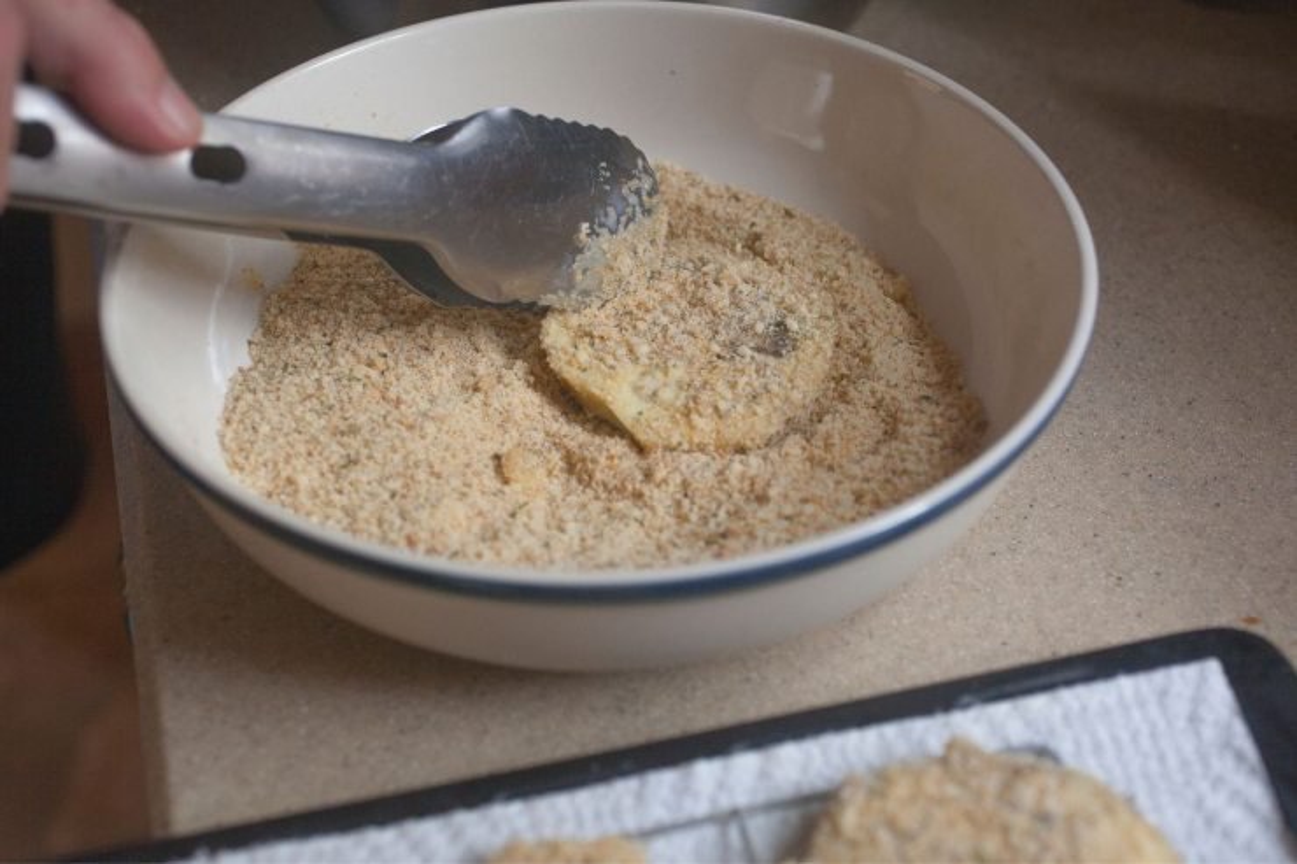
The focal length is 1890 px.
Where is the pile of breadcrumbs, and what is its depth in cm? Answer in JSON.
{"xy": [574, 470], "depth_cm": 45.2}
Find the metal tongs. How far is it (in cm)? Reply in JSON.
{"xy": [363, 190], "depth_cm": 43.8}
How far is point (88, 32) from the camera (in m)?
0.398
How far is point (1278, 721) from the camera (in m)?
0.412
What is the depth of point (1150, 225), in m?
0.570
